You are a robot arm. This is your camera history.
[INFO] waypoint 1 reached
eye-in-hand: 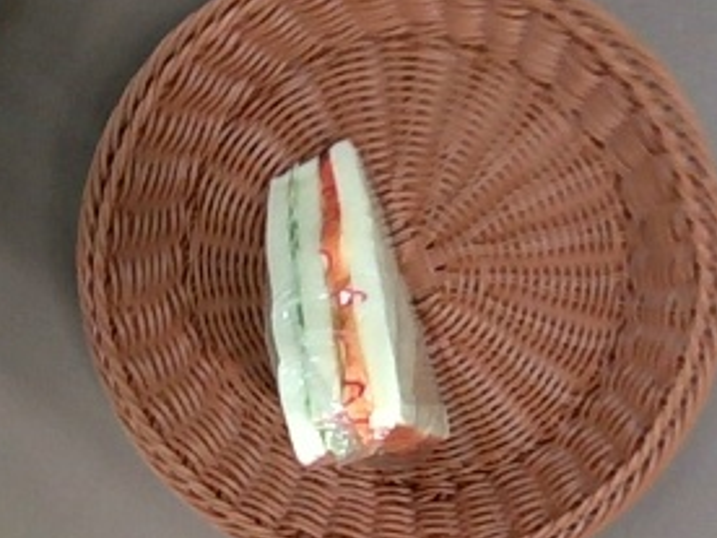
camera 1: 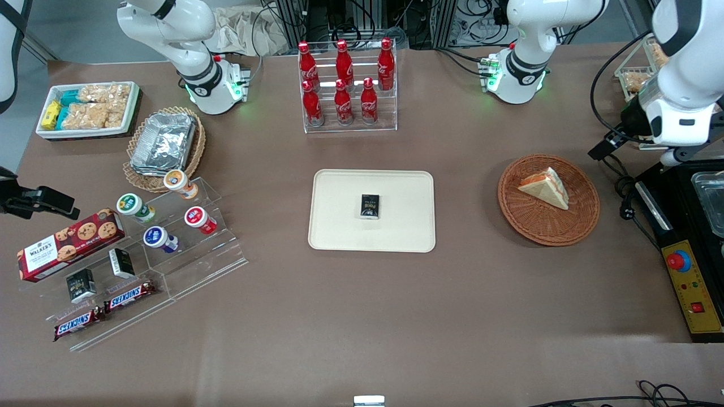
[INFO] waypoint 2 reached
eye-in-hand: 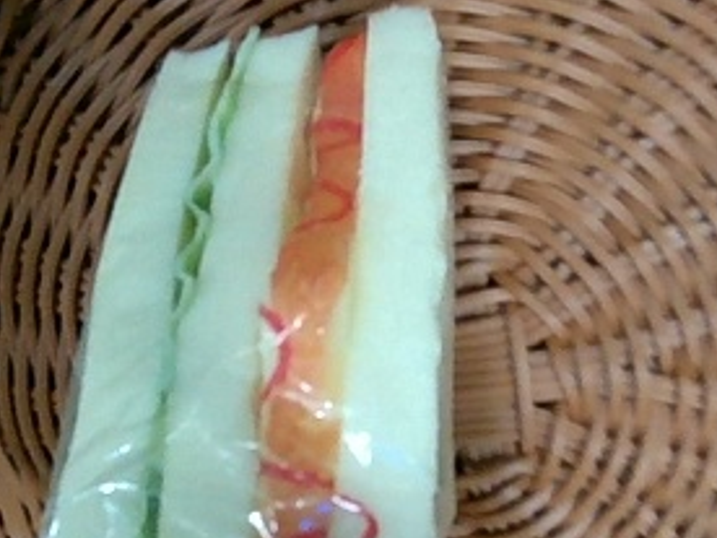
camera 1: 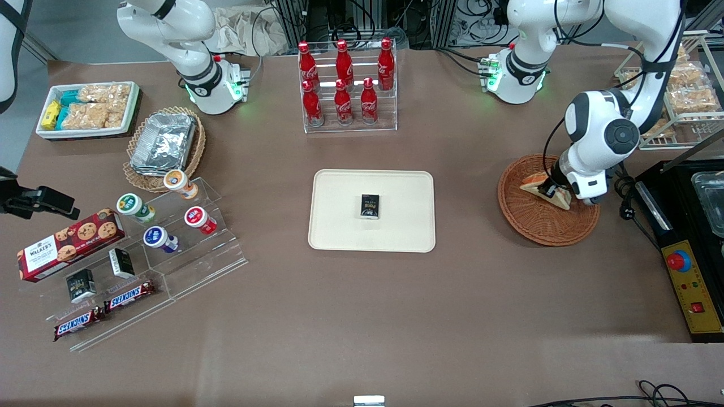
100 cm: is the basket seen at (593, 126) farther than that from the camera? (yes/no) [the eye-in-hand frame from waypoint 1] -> No.
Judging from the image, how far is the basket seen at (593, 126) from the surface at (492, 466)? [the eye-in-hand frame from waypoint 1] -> 17.3 cm.
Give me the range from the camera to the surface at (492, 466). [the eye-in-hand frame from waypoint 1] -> 49.8 cm.
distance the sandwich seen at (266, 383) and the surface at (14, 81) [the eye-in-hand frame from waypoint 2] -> 10.6 cm.
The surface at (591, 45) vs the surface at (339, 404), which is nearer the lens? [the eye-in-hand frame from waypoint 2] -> The surface at (339, 404).
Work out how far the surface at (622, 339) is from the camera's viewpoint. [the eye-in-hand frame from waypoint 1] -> 48.2 cm.
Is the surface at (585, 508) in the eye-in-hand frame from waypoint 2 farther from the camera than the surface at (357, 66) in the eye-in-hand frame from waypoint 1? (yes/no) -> No.
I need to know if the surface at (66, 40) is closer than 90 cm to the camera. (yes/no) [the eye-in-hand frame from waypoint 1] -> Yes.
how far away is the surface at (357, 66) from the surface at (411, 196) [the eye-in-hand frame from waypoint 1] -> 6.6 cm.
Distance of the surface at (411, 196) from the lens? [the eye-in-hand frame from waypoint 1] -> 47.9 cm.
